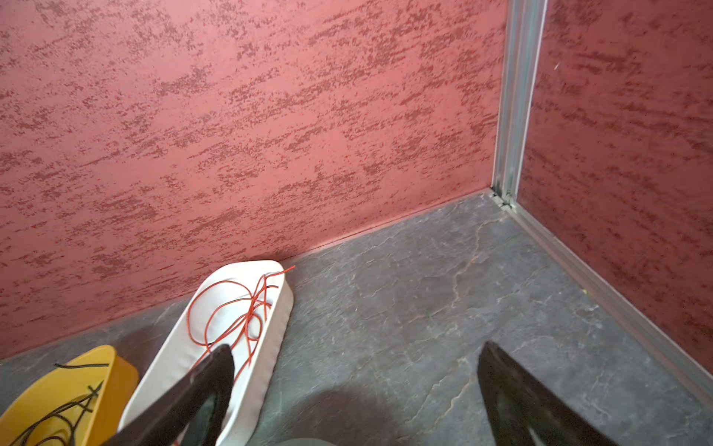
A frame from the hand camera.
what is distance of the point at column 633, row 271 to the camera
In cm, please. 32.1 centimeters
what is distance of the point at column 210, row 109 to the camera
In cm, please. 34.6 centimeters
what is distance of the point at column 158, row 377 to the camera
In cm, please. 34.9 centimeters
